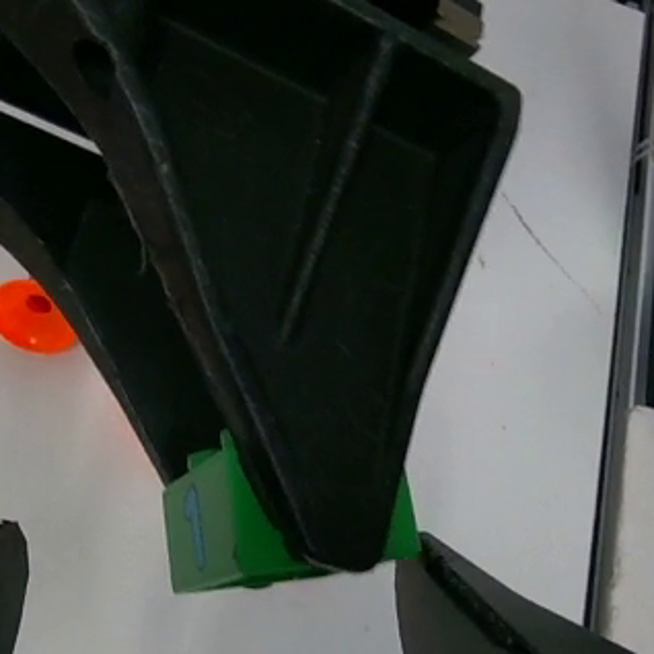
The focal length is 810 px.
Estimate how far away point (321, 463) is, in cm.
11.6
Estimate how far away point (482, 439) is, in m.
0.46
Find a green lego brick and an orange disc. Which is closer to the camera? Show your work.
Green lego brick: pixel (227, 546), depth: about 12.3 cm
Orange disc: pixel (21, 311), depth: about 41.9 cm
Comparison: 12.3 < 41.9
Closer: green lego brick
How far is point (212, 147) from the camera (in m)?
0.12
